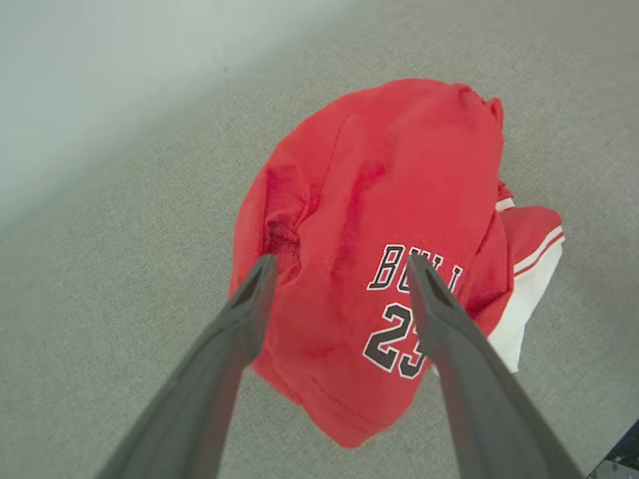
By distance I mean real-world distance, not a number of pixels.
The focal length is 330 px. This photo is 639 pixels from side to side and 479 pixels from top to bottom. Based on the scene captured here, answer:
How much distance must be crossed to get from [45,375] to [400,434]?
0.907 feet

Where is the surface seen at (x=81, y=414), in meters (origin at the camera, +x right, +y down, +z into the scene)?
(-0.178, 0.132, 0.251)

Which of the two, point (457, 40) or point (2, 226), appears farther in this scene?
point (2, 226)

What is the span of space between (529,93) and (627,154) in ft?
0.353

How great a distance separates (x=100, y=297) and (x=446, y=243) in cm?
27.4

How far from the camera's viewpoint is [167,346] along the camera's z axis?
0.257 meters

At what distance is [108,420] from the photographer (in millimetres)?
247

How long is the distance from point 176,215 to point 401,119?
0.206 meters

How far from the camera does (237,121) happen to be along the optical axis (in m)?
0.329

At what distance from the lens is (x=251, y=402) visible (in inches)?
9.45

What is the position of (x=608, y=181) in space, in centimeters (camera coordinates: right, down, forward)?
(26.3, -5.2, 27.6)

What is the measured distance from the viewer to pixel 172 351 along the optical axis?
255mm

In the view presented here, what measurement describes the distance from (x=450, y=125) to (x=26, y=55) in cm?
39.7

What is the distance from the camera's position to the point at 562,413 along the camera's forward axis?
0.766 feet

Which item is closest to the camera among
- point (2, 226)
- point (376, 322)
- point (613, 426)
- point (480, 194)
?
point (376, 322)

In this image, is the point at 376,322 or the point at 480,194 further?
the point at 480,194

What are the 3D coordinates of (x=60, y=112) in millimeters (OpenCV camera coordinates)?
(-294, -145, 373)

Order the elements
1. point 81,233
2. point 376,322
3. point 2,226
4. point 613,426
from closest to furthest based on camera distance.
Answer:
1. point 376,322
2. point 613,426
3. point 81,233
4. point 2,226

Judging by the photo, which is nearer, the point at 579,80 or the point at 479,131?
the point at 479,131

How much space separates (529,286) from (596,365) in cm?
9.6

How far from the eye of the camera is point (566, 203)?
0.271 m

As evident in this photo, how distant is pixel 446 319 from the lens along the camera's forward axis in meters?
0.075

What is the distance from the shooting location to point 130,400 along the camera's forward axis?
0.816ft
